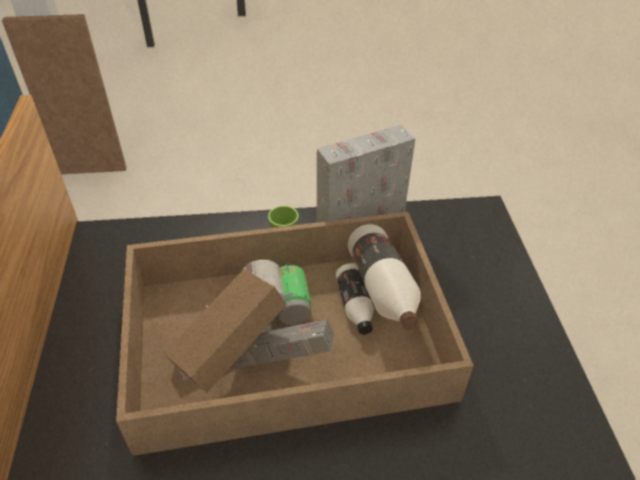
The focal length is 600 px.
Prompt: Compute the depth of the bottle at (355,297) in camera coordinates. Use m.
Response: 1.22

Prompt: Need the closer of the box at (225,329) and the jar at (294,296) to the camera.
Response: box

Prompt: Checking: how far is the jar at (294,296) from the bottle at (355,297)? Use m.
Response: 0.12

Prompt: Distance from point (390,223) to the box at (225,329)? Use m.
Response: 0.46

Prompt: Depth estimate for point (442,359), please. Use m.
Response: 1.17

